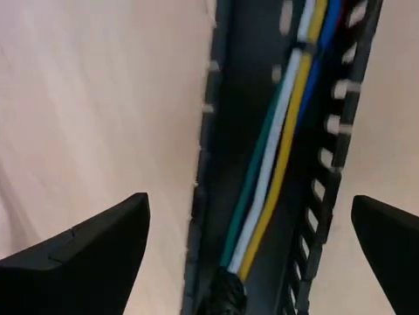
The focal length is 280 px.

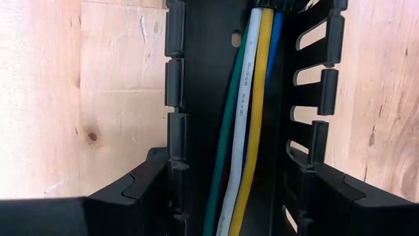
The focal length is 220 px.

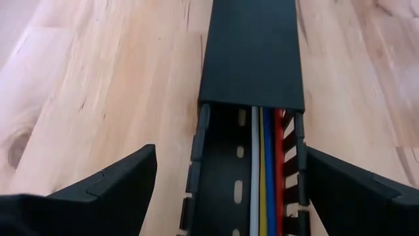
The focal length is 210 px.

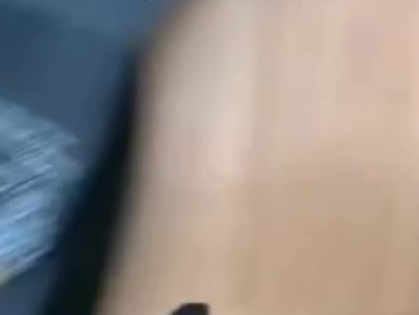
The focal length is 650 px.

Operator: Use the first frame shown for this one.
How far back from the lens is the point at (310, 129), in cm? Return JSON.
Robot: {"estimate_cm": 13.3}
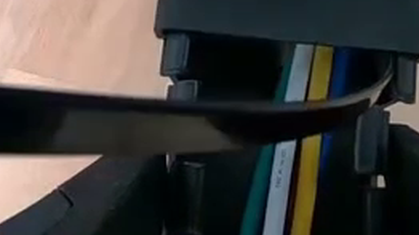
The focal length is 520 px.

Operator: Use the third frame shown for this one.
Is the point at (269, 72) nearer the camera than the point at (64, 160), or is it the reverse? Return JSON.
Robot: {"estimate": "point at (269, 72)"}
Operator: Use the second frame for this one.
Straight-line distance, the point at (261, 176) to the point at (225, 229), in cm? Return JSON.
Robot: {"estimate_cm": 2.8}
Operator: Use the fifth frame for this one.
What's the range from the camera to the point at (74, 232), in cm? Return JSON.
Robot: {"estimate_cm": 6.5}
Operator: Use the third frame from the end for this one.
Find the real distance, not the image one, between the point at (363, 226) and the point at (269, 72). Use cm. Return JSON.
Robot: {"estimate_cm": 7.4}
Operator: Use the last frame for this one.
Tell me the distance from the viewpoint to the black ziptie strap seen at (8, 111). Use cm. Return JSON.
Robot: {"estimate_cm": 4.6}
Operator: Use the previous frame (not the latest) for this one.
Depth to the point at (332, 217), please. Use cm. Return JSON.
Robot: {"estimate_cm": 15.5}
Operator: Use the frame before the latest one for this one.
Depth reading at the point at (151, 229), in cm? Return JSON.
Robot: {"estimate_cm": 16.2}
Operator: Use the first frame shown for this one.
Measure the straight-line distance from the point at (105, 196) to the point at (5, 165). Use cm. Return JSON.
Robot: {"estimate_cm": 5.7}
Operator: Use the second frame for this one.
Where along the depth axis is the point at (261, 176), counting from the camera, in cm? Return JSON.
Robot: {"estimate_cm": 9.9}
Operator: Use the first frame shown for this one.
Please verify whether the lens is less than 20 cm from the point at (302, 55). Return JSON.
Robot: {"estimate": true}
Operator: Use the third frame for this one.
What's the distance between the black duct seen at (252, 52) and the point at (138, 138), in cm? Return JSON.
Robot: {"estimate_cm": 9.1}
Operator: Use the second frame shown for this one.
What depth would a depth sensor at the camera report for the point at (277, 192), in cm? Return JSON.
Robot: {"estimate_cm": 9.9}
